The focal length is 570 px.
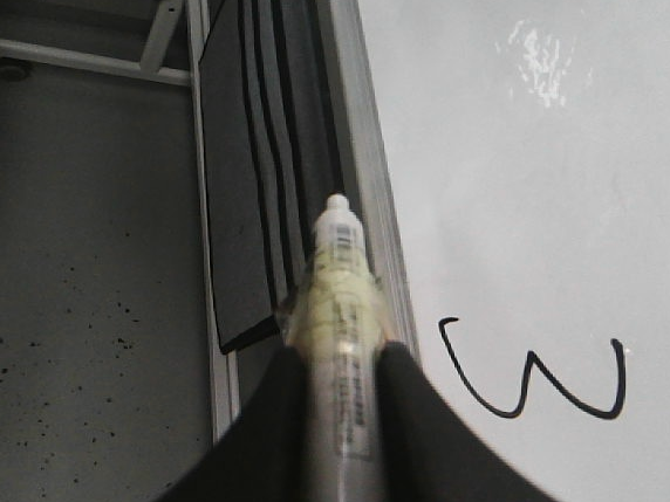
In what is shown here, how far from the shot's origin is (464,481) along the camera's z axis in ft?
0.230

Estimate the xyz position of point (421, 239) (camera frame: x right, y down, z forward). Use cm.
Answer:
(4.8, -0.7, 31.7)

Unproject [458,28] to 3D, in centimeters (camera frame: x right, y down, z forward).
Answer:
(7.2, -12.9, 33.0)

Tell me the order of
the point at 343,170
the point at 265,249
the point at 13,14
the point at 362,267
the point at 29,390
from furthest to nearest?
the point at 13,14 > the point at 29,390 > the point at 265,249 > the point at 343,170 > the point at 362,267

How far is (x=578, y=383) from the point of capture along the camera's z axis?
0.876ft

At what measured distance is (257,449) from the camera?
7.8 centimetres

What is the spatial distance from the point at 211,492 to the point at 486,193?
0.856 feet

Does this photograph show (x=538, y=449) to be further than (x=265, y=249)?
No

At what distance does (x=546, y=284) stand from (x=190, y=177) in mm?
1026

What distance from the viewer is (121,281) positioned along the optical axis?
1080mm

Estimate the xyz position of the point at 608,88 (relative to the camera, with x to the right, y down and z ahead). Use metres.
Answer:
(0.137, -0.081, 0.285)

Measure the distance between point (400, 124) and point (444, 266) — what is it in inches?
3.56

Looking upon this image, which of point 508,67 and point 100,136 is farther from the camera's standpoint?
point 100,136

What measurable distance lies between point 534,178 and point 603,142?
0.036m

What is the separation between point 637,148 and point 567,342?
0.099 metres

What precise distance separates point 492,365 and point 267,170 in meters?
0.317

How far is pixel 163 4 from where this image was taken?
3.176 feet

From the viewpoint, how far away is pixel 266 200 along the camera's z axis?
538mm

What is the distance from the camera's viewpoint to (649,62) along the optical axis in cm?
27.7

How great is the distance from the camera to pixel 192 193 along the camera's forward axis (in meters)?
1.199

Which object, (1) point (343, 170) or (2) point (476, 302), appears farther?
(1) point (343, 170)

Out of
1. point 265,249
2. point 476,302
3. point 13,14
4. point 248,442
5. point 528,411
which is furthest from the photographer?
point 13,14

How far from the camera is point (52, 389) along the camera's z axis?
97.0cm
